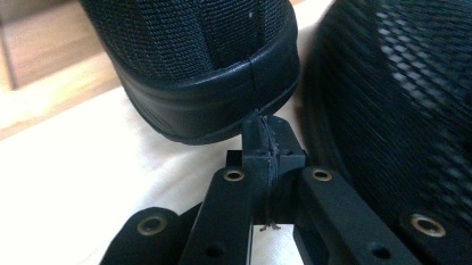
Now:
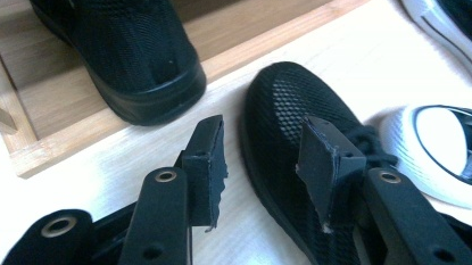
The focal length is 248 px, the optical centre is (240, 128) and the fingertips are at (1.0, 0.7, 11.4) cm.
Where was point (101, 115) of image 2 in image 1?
[98, 61]
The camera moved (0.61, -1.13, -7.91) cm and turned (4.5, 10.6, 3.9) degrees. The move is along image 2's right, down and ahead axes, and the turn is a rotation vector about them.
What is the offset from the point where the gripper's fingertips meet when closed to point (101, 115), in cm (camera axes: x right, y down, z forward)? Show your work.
In image 1: (98, 61)
Lens distortion: small
Corrected for the turn = (98, 61) rotated by (-4.5, -10.6, -3.9) degrees = (28, 86)
Parallax in x = 28 − 101 = -73 px
Pixels from centre = 28 − 240 = -212 px
Depth = (focal length × move right − pixels from centre × move ahead) / parallax = (248 × 0.61 − (-212) × (-7.91)) / (-73) = (151.28 − 1676.92) / (-73) = -1525.64 / (-73) = 20.9 cm
Right of the camera = (x − centre x) × depth / focal length = (101 − 240) × 20.9 / 248 = -11.7 cm
Down from the camera = (y − centre y) × depth / focal length = (115 − 128) × 20.9 / 248 = -1.1 cm
From the fingertips = (right, down, depth) − fingertips = (-11.7, -1.1, 20.9) − (1.0, 0.7, 11.4) = (-12.7, -1.8, 9.5) cm
Between the fingers? no
